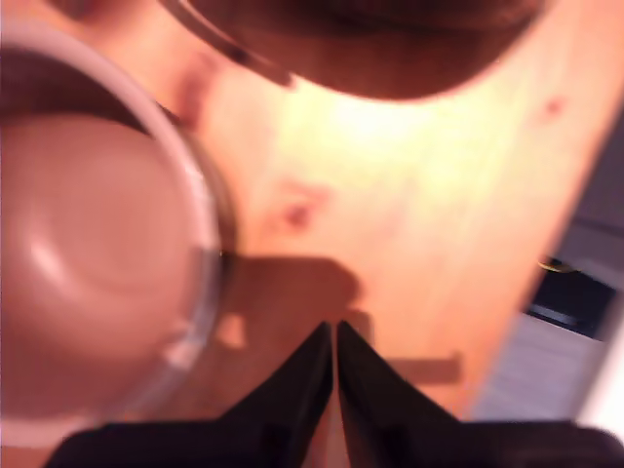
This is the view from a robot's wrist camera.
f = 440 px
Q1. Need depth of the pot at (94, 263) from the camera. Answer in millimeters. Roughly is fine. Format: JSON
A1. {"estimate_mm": 274}

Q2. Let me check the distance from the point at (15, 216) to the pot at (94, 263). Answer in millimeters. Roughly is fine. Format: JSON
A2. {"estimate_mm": 51}

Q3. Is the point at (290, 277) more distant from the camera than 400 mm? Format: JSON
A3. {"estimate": false}

